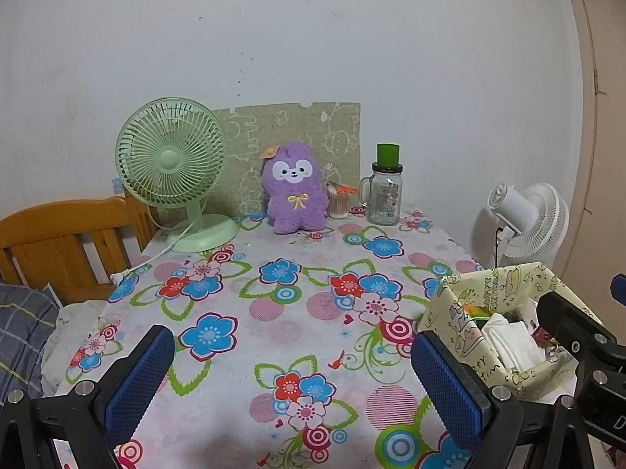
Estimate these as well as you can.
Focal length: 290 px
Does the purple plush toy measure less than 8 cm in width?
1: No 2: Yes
1: No
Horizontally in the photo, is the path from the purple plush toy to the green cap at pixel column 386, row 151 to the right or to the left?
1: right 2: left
1: right
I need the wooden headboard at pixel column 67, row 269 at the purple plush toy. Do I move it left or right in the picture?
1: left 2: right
2: right
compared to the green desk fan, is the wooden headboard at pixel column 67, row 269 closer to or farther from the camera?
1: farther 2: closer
1: farther
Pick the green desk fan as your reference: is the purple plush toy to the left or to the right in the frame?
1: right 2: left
1: right
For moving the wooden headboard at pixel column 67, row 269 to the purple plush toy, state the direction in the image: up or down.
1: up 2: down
1: up
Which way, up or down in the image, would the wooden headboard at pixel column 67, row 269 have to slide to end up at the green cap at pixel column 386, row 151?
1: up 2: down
1: up
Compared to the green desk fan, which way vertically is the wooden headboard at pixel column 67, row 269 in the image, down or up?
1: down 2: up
1: down
